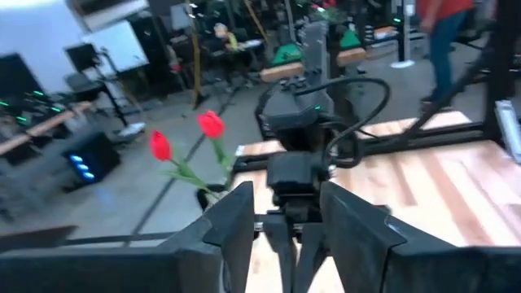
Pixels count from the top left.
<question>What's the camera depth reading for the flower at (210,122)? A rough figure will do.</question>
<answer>17in.</answer>
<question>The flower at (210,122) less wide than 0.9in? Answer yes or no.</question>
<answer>No.</answer>
